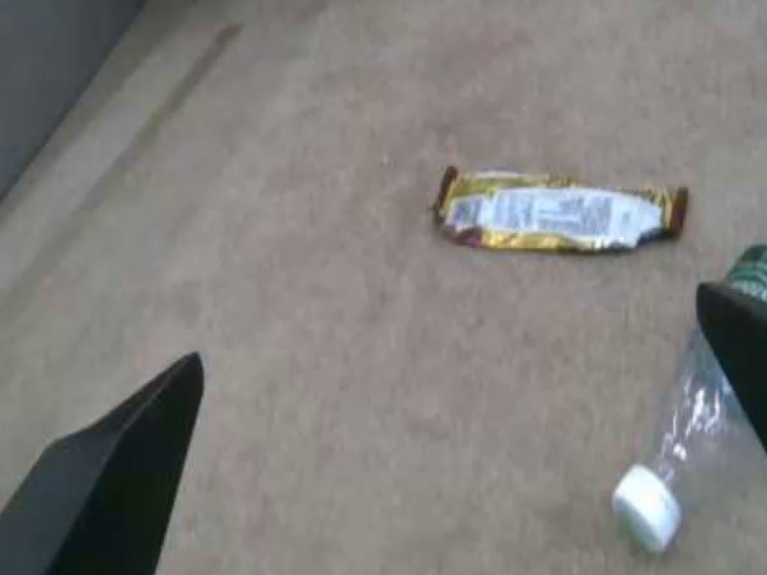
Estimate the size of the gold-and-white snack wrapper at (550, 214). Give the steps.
Actual size ≈ 19.8 cm
Edges: (432, 205), (684, 225)
Size in pixels = √((684 − 432)² + (225 − 205)²) = 253 px
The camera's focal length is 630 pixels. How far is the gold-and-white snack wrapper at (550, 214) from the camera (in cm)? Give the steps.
Depth = focal length × actual size / size in pixels = 630 × 19.8 / 253 = 49.3 cm
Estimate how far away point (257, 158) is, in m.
0.680
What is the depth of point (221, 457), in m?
0.440
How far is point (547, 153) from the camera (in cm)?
55.8
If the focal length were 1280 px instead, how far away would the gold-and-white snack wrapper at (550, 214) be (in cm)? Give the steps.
Depth = focal length × actual size / size in pixels = 1280 × 19.8 / 253 = 100.2 cm
